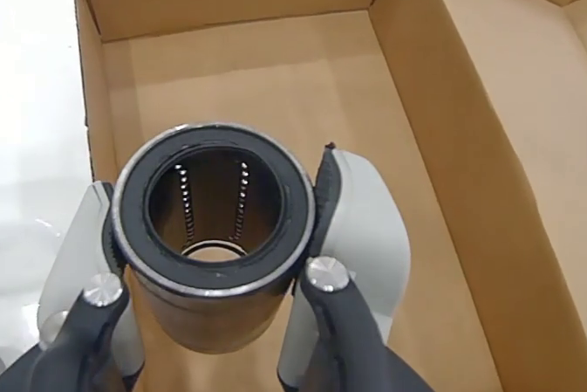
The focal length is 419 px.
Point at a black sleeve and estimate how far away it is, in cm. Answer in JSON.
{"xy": [209, 297], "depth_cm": 9.4}
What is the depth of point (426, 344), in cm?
23.8
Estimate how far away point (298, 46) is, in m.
0.301
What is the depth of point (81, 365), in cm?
7.3
